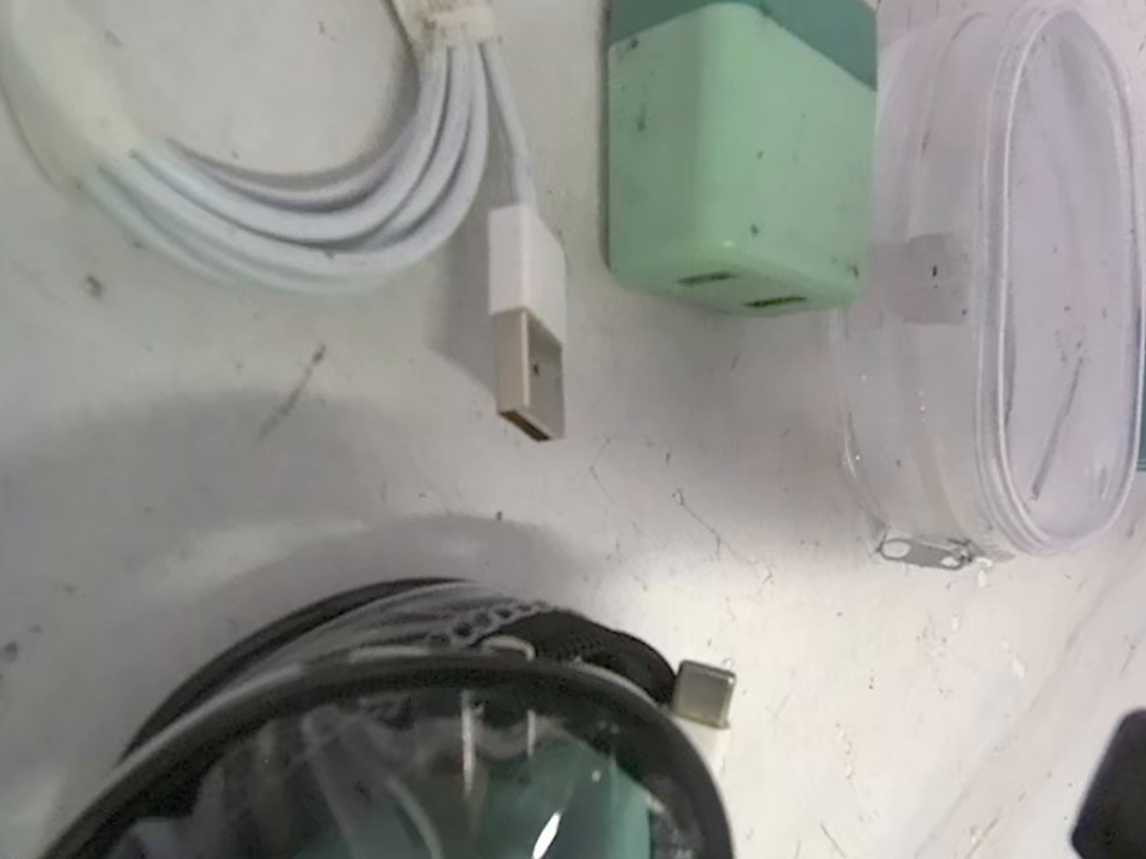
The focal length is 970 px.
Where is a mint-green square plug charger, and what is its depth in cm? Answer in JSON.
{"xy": [739, 32], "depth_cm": 13.4}
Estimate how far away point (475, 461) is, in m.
0.135
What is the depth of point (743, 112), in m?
0.135
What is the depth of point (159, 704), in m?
0.105
